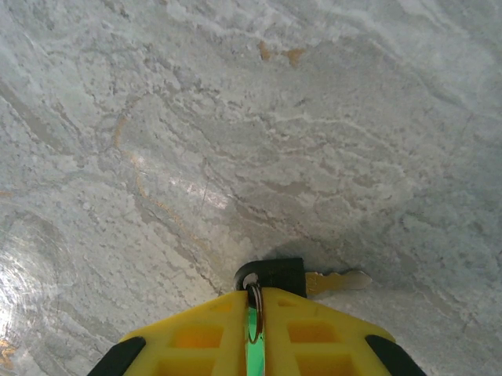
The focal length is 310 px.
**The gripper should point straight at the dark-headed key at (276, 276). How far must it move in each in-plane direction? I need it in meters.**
0.006 to the right, then 0.008 up

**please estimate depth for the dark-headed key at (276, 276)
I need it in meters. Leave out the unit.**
0.093

